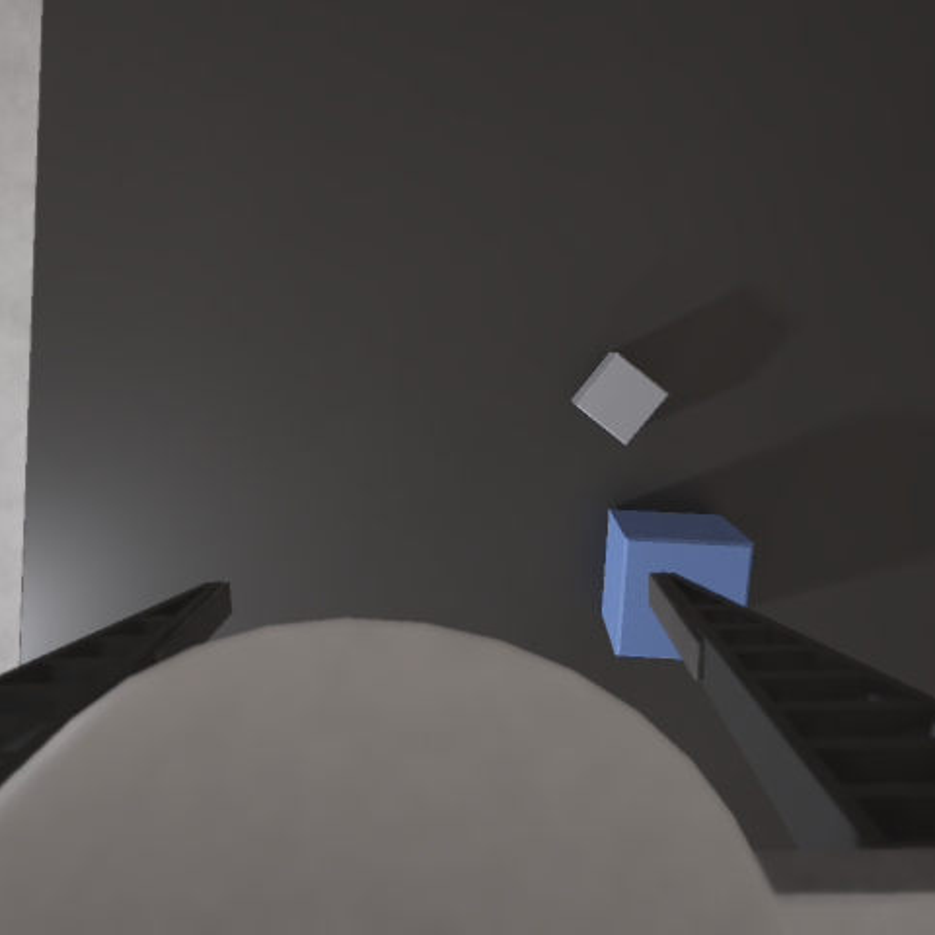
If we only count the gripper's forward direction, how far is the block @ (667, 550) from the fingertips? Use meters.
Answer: 0.088 metres
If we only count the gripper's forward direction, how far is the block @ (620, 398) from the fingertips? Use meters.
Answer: 0.108 metres
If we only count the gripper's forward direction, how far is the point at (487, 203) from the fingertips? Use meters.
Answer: 0.133 metres
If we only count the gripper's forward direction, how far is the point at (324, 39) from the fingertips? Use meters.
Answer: 0.137 metres
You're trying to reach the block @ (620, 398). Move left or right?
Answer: Right
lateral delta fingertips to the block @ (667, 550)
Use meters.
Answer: Right 0.068 metres
